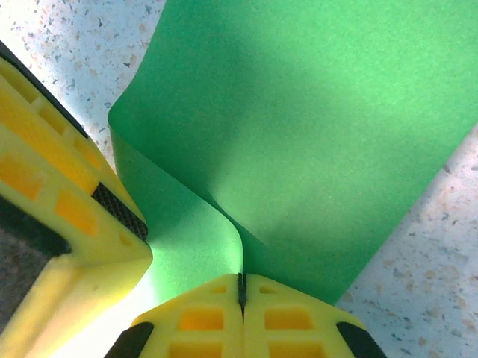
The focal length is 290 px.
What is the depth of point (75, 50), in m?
0.117
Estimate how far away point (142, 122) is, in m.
0.106
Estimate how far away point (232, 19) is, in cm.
9.2
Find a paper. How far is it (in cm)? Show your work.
Pixel: (314, 112)
Edge pixels: (134, 151), (452, 151)
Size in the image = 452 - 134 = 318 px
Actual size ~ 9.8 cm
Depth = focal length * actual size / size in the image = 290 * 9.8 / 318 = 8.9 cm
